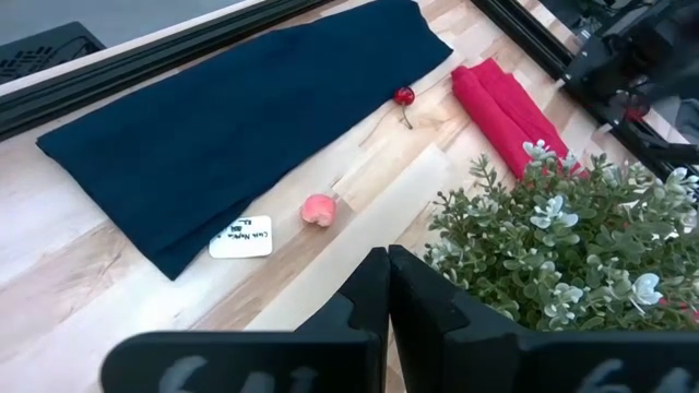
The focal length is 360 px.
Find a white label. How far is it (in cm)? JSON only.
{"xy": [244, 240], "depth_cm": 29.4}
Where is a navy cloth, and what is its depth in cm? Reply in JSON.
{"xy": [182, 151], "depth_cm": 30.3}
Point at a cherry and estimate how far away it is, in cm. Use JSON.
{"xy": [404, 96], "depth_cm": 42.8}
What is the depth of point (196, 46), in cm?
35.3
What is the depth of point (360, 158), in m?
0.38
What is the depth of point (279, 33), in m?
0.40
